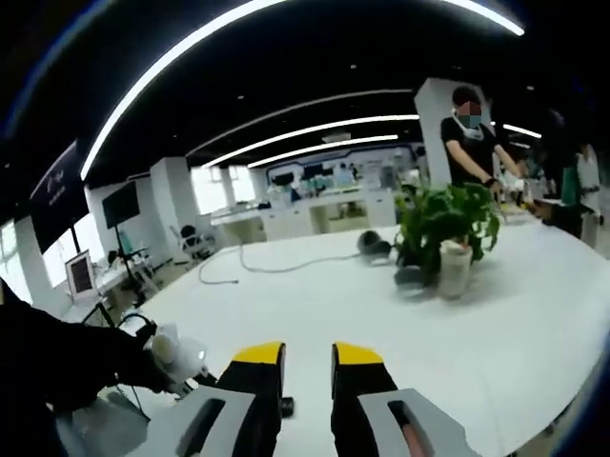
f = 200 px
Find the real distance, not the image one, between pixel [470, 292] and pixel [396, 157].
Answer: Approx. 435.0 centimetres
Find the real distance, not the image one, between pixel [337, 228] and pixel [324, 225].
Answer: Approx. 22.6 centimetres
Find the real distance, not the image one, between pixel [367, 338] and pixel [435, 202].
Answer: Approx. 39.5 centimetres
